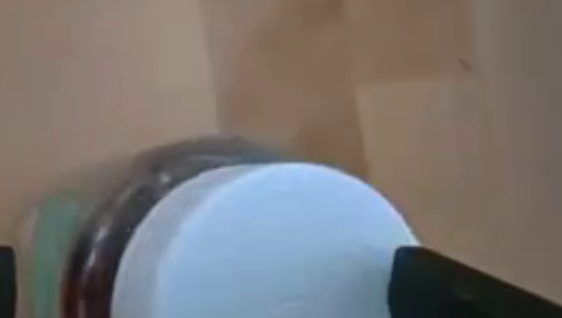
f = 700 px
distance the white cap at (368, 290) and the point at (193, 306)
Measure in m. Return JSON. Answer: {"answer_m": 0.028}
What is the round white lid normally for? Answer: Closing a container
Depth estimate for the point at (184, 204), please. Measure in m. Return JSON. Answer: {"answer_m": 0.101}
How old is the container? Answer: I can't tell the container's age from this photo.
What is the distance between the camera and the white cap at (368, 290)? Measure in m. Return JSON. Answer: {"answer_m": 0.110}
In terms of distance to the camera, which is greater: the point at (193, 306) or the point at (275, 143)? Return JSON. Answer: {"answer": "point at (275, 143)"}
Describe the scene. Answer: A dark container with a round white lid is seen up close from above, with a wooden surface behind it. Black gripper fingers show at the left and right edges, and part of the container's side looks green. The image is somewhat blurry.
